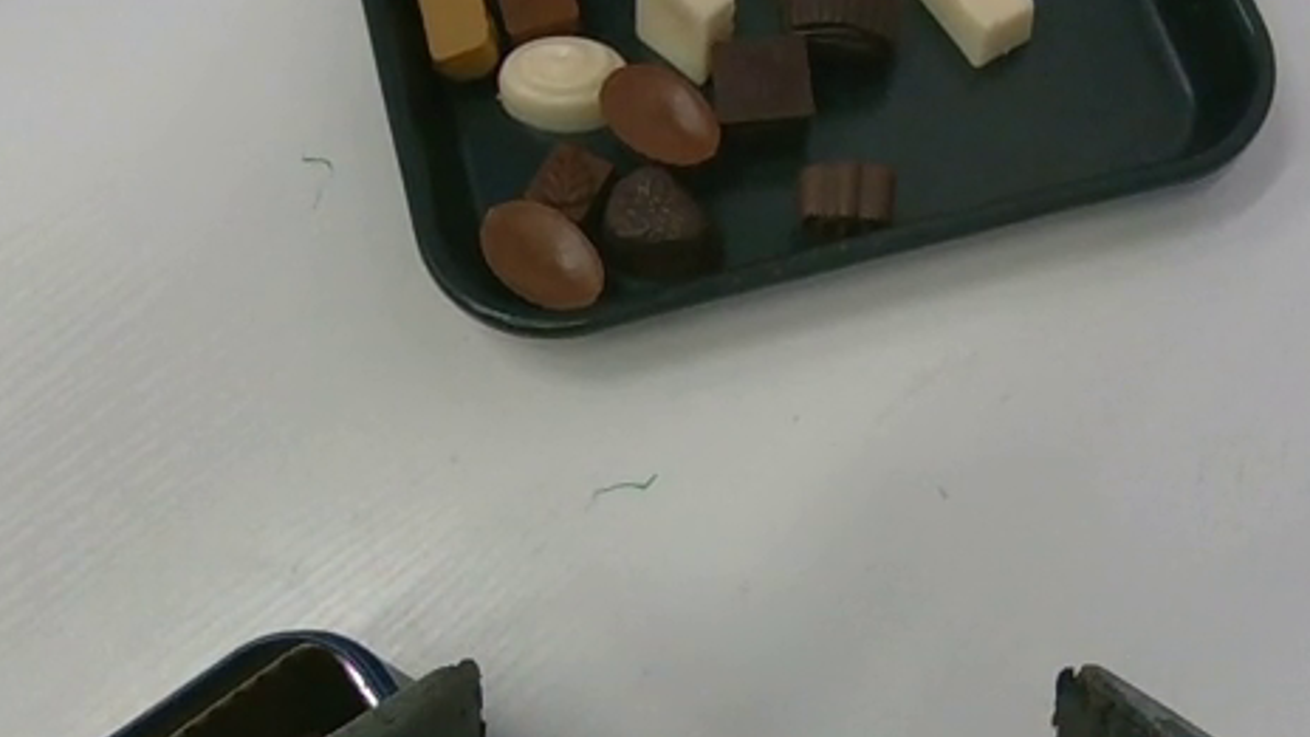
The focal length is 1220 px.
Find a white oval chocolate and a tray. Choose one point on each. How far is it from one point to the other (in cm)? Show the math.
White oval chocolate: pixel (557, 69), depth: about 34.3 cm
Tray: pixel (1113, 111), depth: about 35.7 cm
Gap in the image plane: about 16.1 cm
Depth gap = 35.7 - 34.3 = 1.4 cm
Total distance = sqrt(gap in the image plane^2 + depth gap^2) = sqrt(16.1^2 + 1.4^2) = 16.2 cm
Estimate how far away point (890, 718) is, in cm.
30.7
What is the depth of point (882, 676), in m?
0.31
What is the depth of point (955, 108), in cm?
35.6
